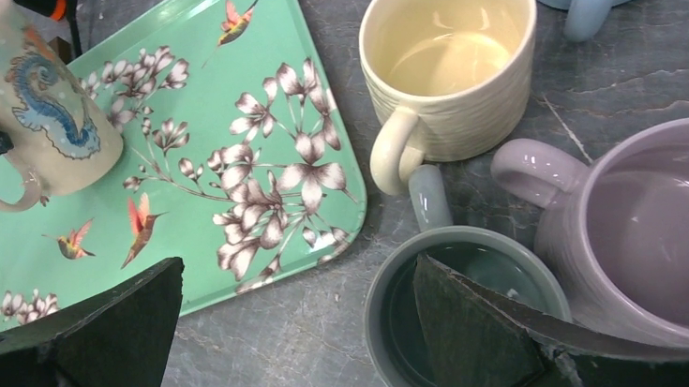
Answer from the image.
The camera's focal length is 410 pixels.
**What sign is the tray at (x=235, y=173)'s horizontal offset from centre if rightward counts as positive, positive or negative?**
negative

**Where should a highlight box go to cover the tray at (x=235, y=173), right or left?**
left

